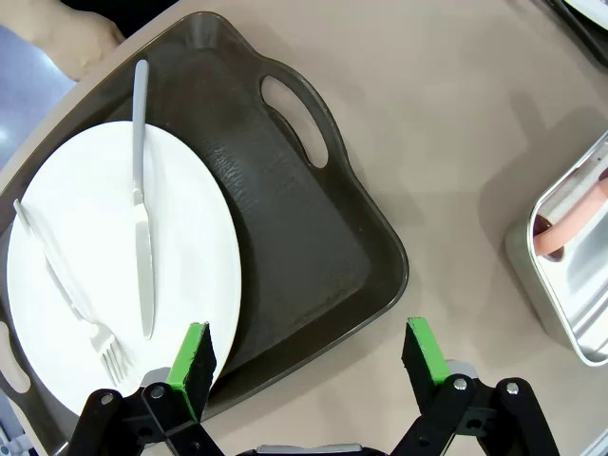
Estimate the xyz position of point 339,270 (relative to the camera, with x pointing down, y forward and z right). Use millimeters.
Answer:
(25, 235, 25)

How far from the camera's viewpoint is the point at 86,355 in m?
0.238

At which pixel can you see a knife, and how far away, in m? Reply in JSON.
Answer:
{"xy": [142, 219], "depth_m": 0.239}

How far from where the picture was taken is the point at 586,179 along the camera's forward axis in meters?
0.172

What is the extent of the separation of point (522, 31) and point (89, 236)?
43.0cm

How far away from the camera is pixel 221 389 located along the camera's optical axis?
0.229 meters

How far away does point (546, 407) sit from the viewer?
0.673ft

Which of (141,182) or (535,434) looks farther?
(141,182)

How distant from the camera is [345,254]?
9.25 inches

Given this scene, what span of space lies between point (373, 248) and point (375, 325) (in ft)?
0.178

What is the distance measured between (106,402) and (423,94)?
27.4 centimetres

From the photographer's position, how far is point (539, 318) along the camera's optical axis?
0.708 feet

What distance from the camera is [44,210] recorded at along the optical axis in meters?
0.255

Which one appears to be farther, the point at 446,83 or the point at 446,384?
the point at 446,83

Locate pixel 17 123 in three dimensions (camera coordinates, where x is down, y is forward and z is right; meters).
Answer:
(-0.579, 1.315, -1.511)

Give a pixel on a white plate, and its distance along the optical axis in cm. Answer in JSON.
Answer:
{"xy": [113, 256], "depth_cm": 24.4}

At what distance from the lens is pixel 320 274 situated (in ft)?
0.776

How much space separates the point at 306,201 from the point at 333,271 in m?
0.052

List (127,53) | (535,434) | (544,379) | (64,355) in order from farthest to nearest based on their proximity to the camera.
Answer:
(127,53) > (64,355) > (544,379) > (535,434)

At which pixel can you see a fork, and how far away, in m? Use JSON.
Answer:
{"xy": [66, 284], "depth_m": 0.246}
